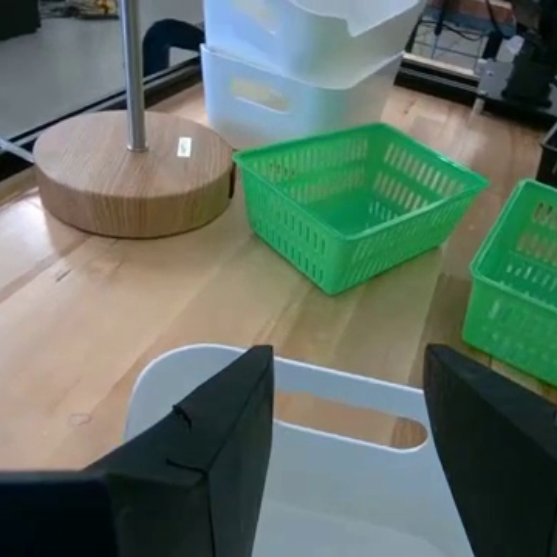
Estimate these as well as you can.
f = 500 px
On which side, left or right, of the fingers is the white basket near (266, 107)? left
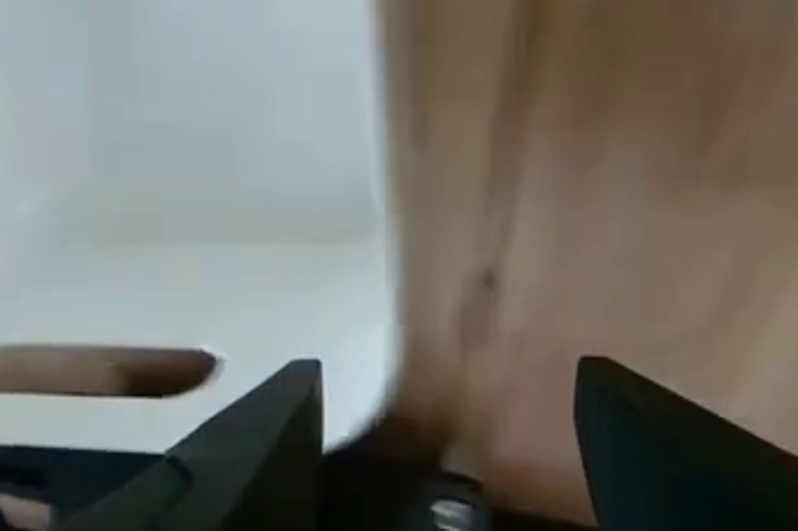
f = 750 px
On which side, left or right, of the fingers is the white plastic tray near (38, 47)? left
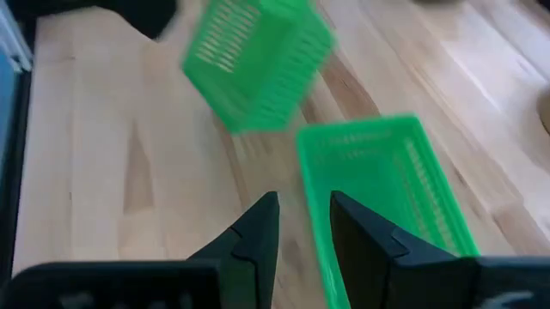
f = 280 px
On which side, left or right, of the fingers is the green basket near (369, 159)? right
